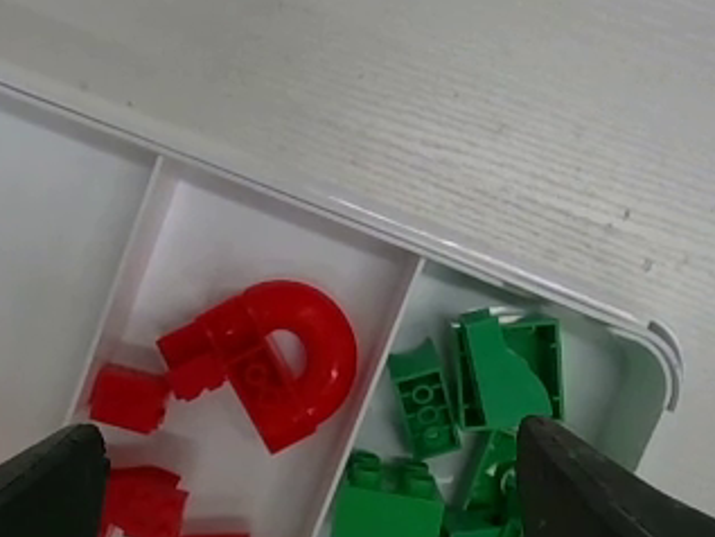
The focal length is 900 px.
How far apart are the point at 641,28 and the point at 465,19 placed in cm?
5.8

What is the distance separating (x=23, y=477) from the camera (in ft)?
0.368

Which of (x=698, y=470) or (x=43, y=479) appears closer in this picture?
(x=43, y=479)

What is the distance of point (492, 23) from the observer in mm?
295

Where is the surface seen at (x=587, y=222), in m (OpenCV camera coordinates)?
(0.076, -0.015, 0.299)

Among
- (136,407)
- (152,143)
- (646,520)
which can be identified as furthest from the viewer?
(136,407)

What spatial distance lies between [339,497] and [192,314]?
0.076 metres

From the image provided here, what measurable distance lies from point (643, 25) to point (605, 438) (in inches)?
5.31

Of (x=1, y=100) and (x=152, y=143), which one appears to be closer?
(x=152, y=143)

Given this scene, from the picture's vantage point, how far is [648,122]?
0.299 meters

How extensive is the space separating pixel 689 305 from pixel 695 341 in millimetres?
13

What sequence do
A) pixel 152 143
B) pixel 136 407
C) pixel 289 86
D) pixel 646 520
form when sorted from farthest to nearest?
pixel 289 86 > pixel 136 407 > pixel 152 143 > pixel 646 520

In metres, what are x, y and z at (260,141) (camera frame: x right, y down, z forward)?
(-0.032, -0.041, 0.292)

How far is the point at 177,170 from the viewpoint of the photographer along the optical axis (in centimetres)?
28.0

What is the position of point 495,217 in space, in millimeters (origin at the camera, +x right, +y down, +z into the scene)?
(45, -16, 297)

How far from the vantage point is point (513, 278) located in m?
0.250

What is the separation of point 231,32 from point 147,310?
3.66 inches

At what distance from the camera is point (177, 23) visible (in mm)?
289

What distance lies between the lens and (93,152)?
11.14 inches

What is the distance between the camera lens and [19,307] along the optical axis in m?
0.284

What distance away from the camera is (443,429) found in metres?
0.280

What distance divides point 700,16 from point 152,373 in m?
0.213

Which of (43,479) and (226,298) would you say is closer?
(43,479)
